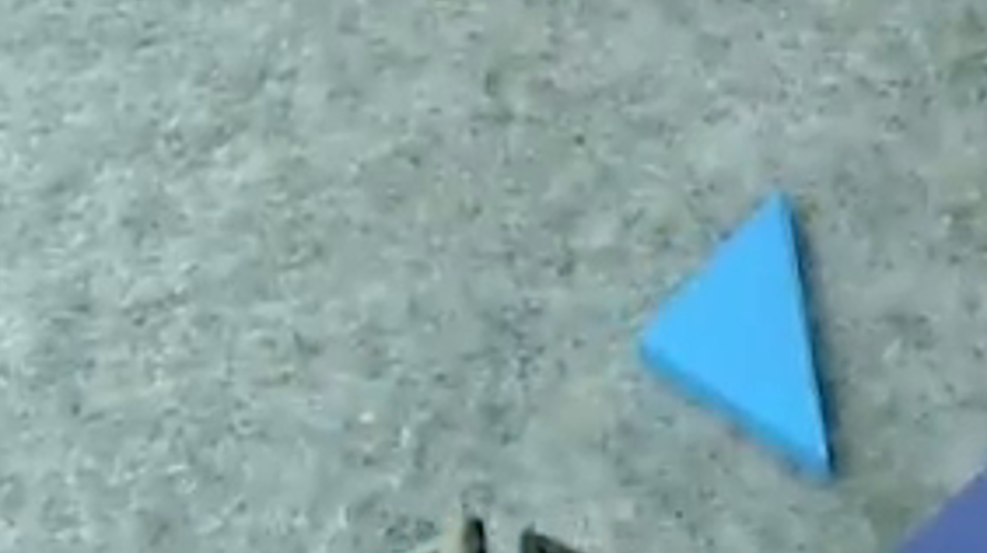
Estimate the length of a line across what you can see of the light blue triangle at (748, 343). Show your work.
Physical size ≈ 2.5 cm
Opposite edges: (647, 359), (816, 333)
Size in pixels = √((816 − 647)² + (359 − 333)²) = 171 px
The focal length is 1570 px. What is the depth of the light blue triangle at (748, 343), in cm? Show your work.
Depth = focal length × physical size ÷ size in pixels = 1570 × 2.5 ÷ 171 = 23.0 cm
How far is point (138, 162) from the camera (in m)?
0.27
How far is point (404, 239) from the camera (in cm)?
25.4
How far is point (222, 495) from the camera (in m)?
0.23
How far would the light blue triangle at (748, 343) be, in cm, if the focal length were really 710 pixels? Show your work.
Depth = focal length × physical size ÷ size in pixels = 710 × 2.5 ÷ 171 = 10.4 cm
